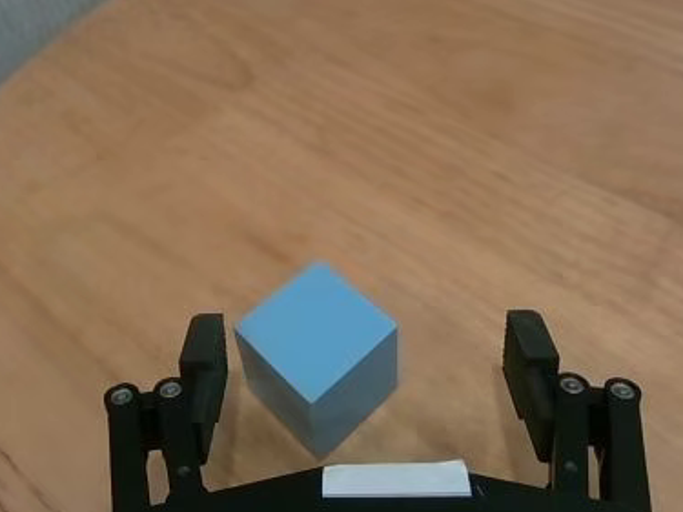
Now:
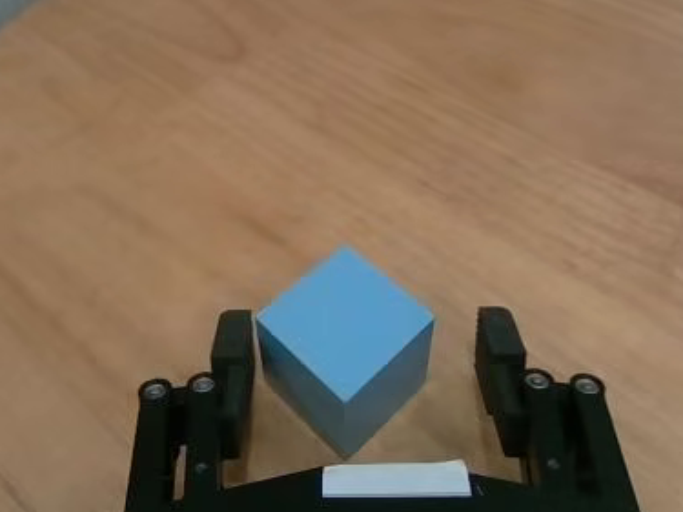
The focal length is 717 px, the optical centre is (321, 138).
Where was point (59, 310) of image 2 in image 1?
[79, 327]
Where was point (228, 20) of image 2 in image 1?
[236, 50]
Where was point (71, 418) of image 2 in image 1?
[91, 426]
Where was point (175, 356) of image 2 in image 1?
hidden
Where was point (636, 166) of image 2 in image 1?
[624, 180]
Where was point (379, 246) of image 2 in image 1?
[377, 262]
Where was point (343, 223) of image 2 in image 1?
[343, 240]
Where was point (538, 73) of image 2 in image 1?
[531, 93]
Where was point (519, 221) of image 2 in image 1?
[510, 235]
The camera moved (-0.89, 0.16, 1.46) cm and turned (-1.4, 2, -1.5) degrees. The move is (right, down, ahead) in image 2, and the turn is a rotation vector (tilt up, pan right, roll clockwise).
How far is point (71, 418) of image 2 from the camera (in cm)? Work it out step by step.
Match in image 1: (91, 426)
Lens distortion: small
With the camera's turn undone = (91, 426) rotated by (1.4, -2, 1.5) degrees = (58, 403)
Shift in y = 403 − 418 = -15 px
Pixels from centre = 403 − 138 = 265 px
Depth = (focal length × move down − pixels from centre × move ahead) / shift = (717 × 0.16 − 265 × 1.46) / (-15) = (114.72 − 386.9) / (-15) = -272.18 / (-15) = 18.1 cm
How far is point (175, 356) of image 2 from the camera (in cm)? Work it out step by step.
Match in image 1: hidden, so can't triangulate
Depth ≈ 19.1 cm
